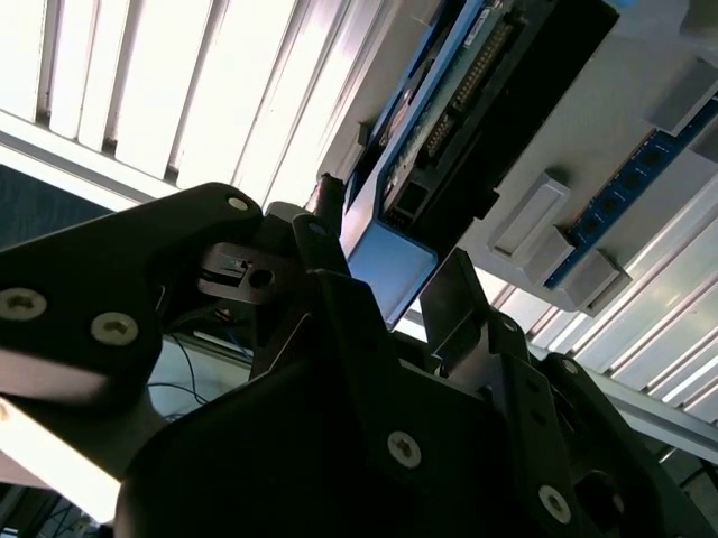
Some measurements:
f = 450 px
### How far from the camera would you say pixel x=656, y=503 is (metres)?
~0.081 metres

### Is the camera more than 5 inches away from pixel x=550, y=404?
No

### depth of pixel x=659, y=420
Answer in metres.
~0.381 metres

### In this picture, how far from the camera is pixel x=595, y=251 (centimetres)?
~28.5 centimetres

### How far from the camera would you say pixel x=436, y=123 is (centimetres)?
~11.0 centimetres

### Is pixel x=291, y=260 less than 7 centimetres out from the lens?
No

